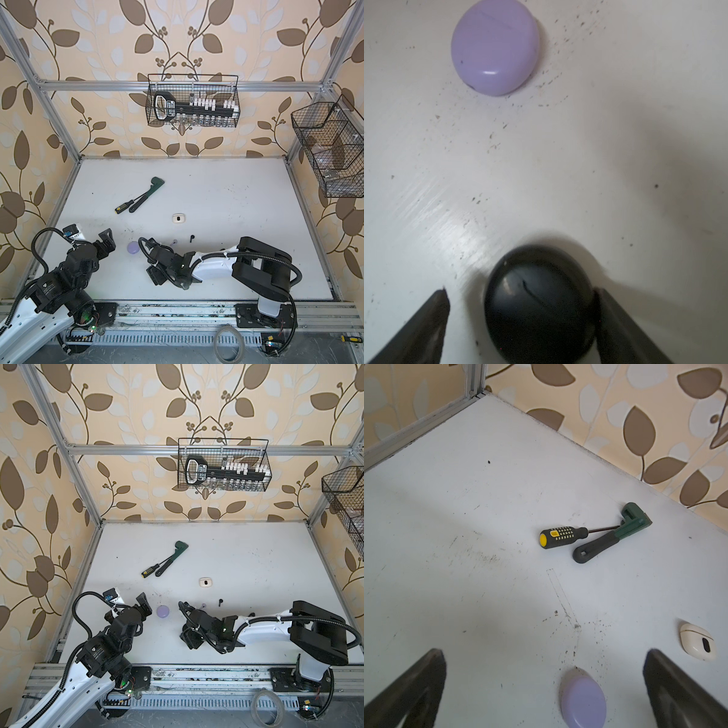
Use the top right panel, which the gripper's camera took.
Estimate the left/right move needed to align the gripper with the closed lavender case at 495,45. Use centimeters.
For the closed lavender case at 495,45: 1.1 cm to the left.
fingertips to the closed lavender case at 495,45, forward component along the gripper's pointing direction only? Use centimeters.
6.4 cm in the pointing direction.
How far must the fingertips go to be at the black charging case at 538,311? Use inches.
0.5 in, roughly.
